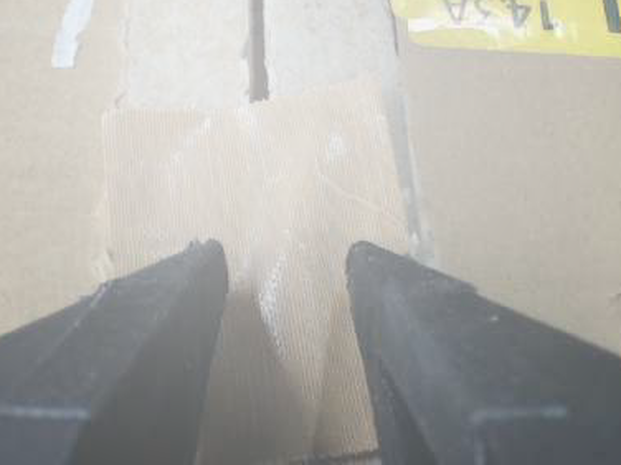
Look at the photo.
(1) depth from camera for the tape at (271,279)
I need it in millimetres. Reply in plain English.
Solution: It's about 174 mm away.
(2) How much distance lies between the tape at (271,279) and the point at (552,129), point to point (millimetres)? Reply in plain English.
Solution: About 60 mm, straight-line.
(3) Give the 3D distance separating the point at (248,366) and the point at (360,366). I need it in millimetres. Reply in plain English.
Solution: About 18 mm apart.
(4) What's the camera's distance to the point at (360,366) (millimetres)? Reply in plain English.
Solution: The camera is 171 mm from the point at (360,366).
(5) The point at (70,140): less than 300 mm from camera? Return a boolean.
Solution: True
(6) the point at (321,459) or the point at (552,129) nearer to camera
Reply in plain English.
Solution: The closer one is the point at (321,459).
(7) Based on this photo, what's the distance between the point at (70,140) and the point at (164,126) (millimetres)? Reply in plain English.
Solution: About 16 mm apart.
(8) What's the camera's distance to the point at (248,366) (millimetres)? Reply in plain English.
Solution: It's roughly 171 mm from the lens.
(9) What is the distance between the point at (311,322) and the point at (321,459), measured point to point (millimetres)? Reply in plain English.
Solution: approx 21 mm
